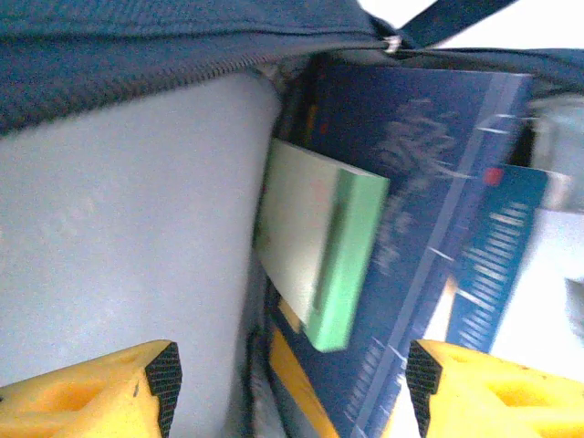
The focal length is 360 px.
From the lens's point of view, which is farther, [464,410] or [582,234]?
[582,234]

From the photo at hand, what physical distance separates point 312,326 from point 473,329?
77mm

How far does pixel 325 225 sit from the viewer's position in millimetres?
186

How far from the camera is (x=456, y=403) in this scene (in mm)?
69

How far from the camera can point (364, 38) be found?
177 mm

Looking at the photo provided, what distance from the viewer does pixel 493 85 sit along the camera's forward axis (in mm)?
130

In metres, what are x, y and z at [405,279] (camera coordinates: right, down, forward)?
(0.050, 0.025, 0.160)

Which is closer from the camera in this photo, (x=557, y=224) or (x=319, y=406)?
(x=557, y=224)

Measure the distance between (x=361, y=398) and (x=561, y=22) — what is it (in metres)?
0.209

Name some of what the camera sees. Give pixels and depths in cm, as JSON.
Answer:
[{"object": "navy book", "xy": [411, 155], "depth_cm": 16.2}, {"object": "lighter blue book", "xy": [506, 237], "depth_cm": 14.2}]

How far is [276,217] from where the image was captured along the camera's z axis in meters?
0.243

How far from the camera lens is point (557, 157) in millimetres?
146

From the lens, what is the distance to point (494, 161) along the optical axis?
0.130 metres

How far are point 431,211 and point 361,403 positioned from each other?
4.02 inches

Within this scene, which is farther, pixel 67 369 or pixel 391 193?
pixel 391 193

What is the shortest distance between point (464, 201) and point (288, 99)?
0.556 ft

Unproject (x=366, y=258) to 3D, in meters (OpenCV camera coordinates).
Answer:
(0.037, 0.018, 0.180)

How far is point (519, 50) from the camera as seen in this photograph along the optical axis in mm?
141
